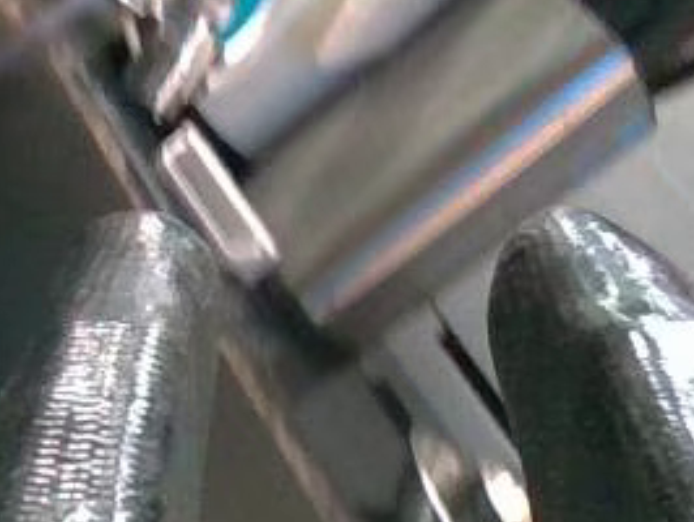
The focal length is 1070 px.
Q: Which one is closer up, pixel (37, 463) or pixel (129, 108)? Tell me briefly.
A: Looks like pixel (37, 463).
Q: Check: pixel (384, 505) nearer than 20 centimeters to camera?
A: no
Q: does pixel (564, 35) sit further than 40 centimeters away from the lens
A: yes
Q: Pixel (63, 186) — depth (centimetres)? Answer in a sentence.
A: That's 51.9 centimeters.
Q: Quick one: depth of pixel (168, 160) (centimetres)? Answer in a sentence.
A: I'd estimate 53.7 centimeters.
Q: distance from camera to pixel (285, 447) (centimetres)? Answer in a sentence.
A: That's 45.3 centimeters.
